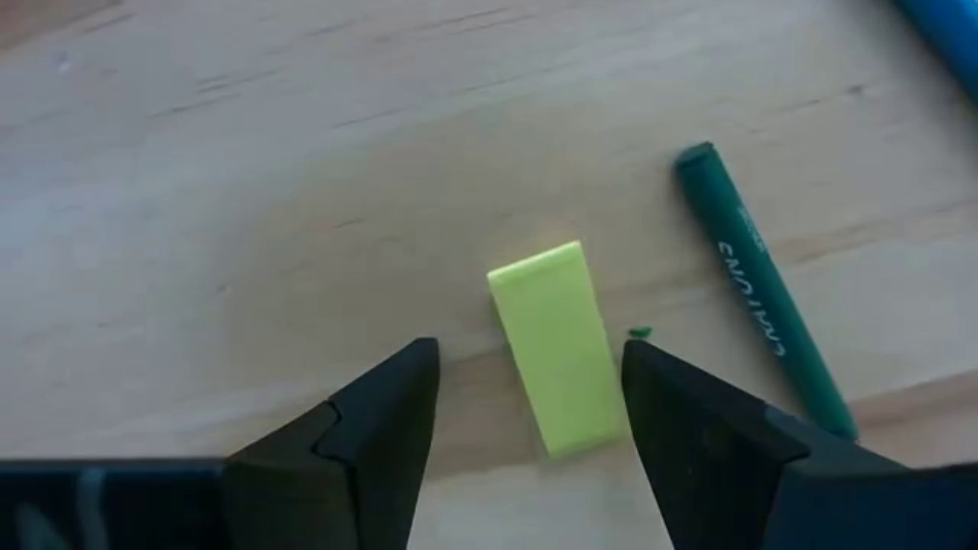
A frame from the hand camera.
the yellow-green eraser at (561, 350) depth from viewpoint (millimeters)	101
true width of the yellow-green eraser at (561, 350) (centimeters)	1.9
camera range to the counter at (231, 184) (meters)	0.091
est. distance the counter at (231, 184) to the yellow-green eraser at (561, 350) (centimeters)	7.1
